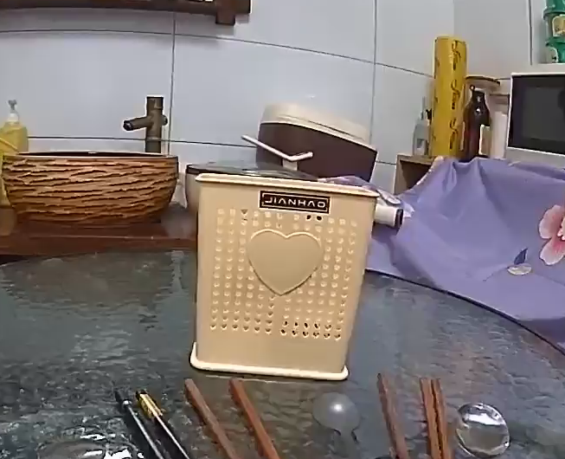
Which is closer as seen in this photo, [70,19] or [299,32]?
[70,19]

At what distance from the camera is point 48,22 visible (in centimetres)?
126.1

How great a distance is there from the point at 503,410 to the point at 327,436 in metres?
0.18

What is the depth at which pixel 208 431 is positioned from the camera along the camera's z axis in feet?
1.08

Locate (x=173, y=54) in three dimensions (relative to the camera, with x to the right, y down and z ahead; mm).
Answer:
(-275, -483, 1384)

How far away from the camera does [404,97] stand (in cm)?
161.8

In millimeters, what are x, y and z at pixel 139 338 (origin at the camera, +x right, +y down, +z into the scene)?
(-134, 103, 483)

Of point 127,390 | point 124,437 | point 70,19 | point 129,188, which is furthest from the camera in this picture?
point 70,19

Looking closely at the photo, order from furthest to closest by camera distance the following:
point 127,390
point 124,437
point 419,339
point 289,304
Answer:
1. point 419,339
2. point 289,304
3. point 127,390
4. point 124,437

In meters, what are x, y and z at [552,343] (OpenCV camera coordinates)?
(0.359, 0.128, 0.617)

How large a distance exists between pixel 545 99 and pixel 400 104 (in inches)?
21.29

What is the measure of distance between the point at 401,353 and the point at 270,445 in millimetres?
249

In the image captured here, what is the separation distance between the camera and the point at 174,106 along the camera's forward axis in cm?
140.7

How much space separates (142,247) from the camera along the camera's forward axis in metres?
0.96

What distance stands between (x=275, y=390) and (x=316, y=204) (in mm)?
148

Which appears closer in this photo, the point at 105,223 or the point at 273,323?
the point at 273,323

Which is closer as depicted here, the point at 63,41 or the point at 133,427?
the point at 133,427

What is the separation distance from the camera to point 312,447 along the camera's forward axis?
0.33m

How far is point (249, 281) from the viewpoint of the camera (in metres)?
0.42

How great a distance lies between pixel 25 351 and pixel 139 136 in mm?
1045

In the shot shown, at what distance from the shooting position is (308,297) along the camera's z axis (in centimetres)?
42.4

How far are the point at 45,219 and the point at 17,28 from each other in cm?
63.5

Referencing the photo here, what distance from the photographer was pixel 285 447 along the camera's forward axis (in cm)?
32.7
